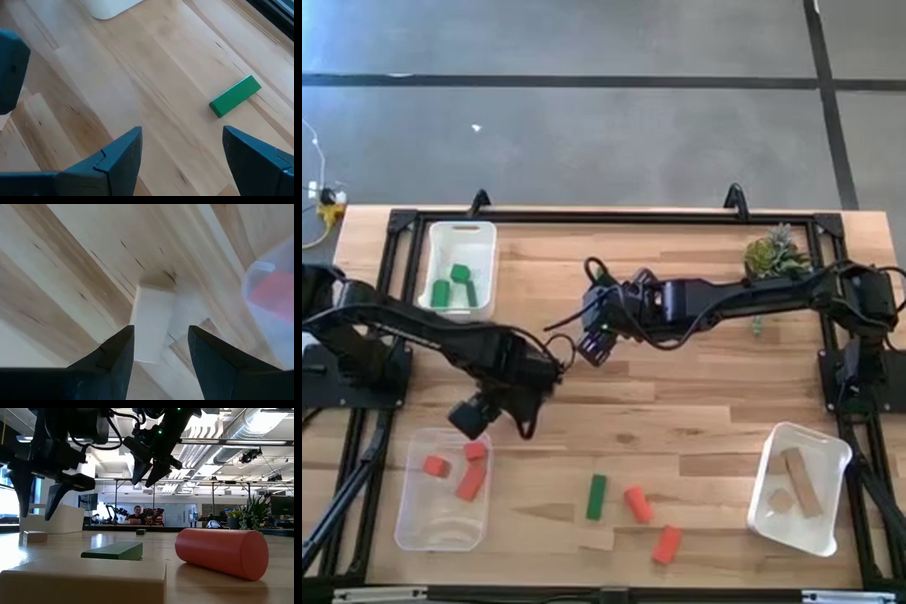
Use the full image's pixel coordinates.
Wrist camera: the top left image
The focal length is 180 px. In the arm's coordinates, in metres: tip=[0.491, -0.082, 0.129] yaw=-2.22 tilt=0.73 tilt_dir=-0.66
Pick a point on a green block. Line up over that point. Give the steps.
Green block: at (235, 96)
Spot straight below the gripper: (174, 154)
Error right in the image ≈ 0.084 m
Error up in the image ≈ 0.076 m
Image right, in the arm's axes = (cos(yaw), sin(yaw)) = (cos(-2.22), sin(-2.22)) = (-0.605, -0.797)
Image up, in the arm's axes = (-sin(yaw), cos(yaw)) = (0.797, -0.605)
Move = error right × image right + error up × image up = 0.084 × (-0.605, -0.797) + 0.076 × (0.797, -0.605) = (0.010, -0.113) m
Goal = tip + move = (0.491, -0.082) + (0.010, -0.113) = (0.501, -0.195) m
Length of the move = √(0.010² + (-0.113)²) = 0.113 m
Lined up before moving (within 0.02 m)? 0.113 ≥ 0.02, so no
